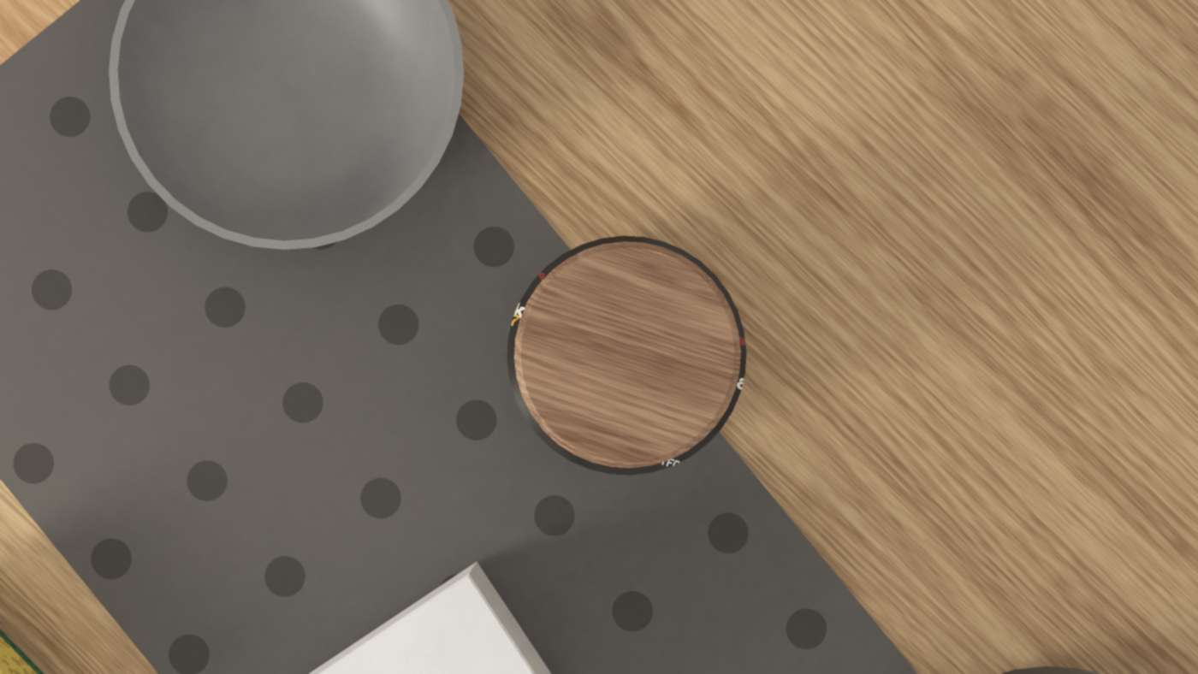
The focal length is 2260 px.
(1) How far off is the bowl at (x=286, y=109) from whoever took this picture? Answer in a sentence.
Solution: The bowl at (x=286, y=109) is at a depth of 79.5 centimetres.
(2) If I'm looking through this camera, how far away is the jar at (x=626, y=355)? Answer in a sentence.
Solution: Relative to the camera, the jar at (x=626, y=355) sits at a depth of 66.8 centimetres.
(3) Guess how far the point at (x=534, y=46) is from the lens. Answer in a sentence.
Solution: The point at (x=534, y=46) has a depth from the camera of 80.1 centimetres.
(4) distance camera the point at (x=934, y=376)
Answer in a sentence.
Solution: Judging by eye, the point at (x=934, y=376) is 79.9 centimetres from the camera.
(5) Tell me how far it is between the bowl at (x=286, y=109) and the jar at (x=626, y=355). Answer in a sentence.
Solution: The jar at (x=626, y=355) lies at a distance from the bowl at (x=286, y=109) of about 19.4 centimetres.
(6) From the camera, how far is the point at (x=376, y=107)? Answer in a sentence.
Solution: The range from the camera to the point at (x=376, y=107) is 79.5 centimetres.
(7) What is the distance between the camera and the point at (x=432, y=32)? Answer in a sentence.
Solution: Judging by eye, the point at (x=432, y=32) is 77.9 centimetres from the camera.
